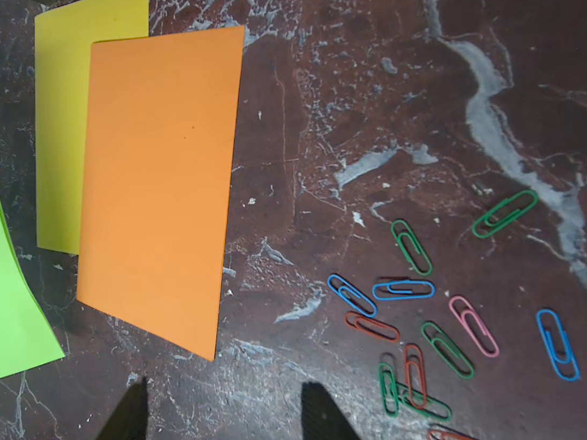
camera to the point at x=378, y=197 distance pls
Roughly 20.3cm.
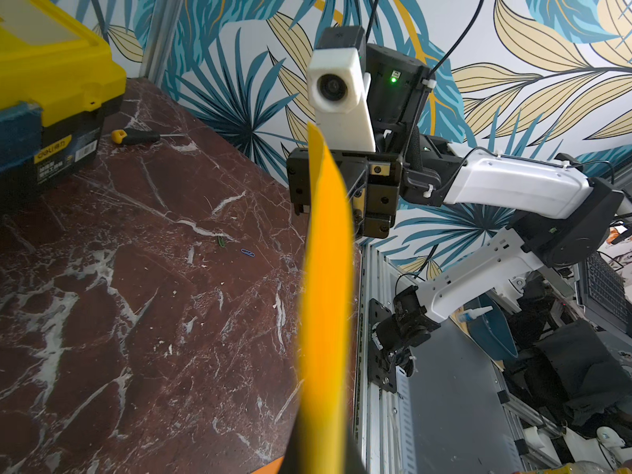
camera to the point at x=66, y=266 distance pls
Roughly 33.2cm.
